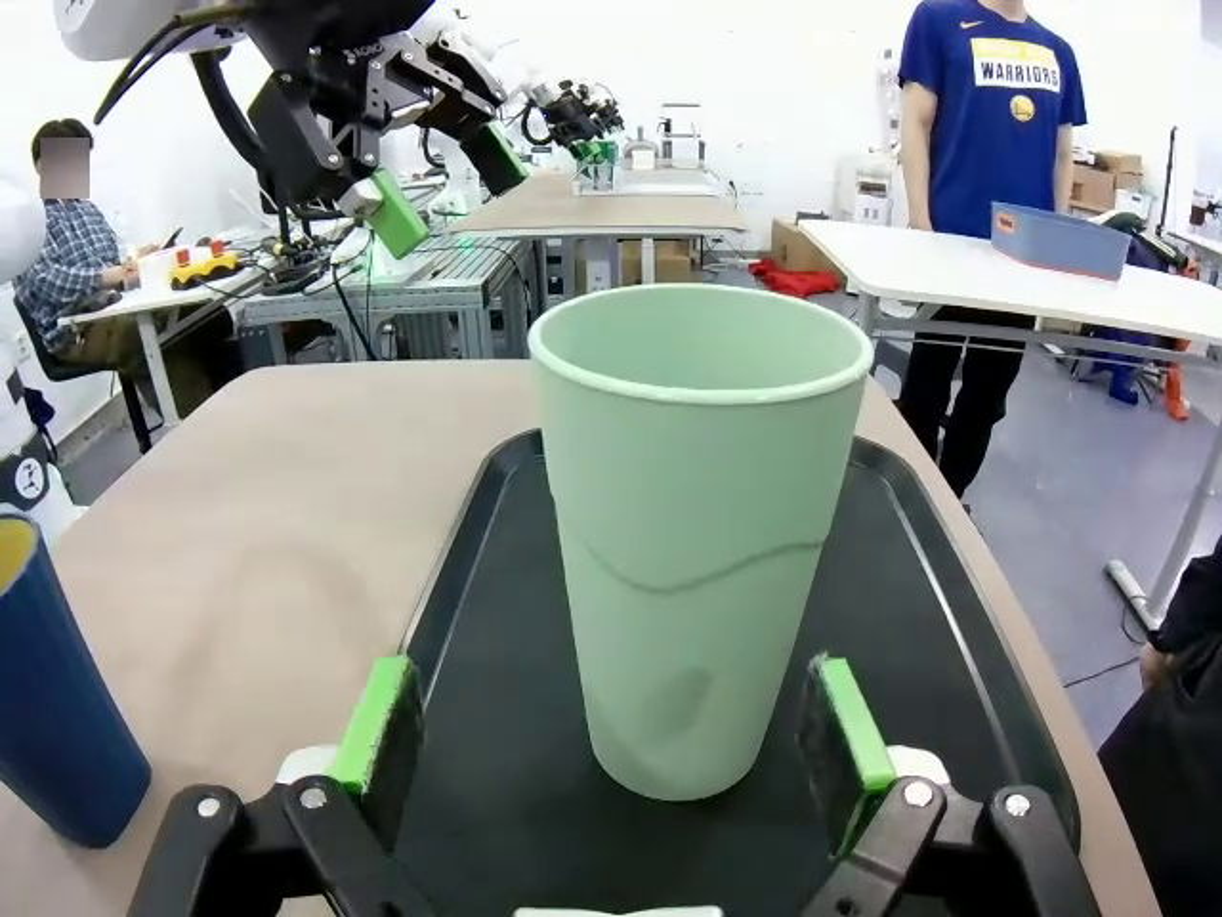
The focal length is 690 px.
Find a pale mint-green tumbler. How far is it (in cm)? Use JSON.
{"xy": [697, 405], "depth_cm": 13.7}
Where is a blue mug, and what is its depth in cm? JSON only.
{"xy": [73, 763], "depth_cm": 17.5}
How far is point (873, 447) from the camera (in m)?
0.43
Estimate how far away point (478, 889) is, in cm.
19.4
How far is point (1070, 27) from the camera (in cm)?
298.5
